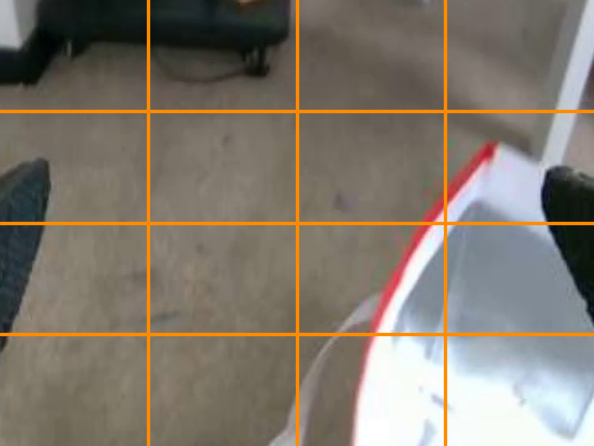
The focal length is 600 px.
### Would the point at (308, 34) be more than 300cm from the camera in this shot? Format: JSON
{"estimate": false}

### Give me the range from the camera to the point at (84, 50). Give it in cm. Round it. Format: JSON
{"estimate_cm": 100}

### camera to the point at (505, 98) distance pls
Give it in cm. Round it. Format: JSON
{"estimate_cm": 102}

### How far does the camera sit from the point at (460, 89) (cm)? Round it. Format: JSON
{"estimate_cm": 102}

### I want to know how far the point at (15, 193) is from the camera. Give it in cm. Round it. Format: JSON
{"estimate_cm": 10}

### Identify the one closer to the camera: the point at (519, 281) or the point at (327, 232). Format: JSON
{"estimate": "point at (519, 281)"}

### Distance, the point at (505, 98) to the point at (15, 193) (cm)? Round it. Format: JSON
{"estimate_cm": 101}

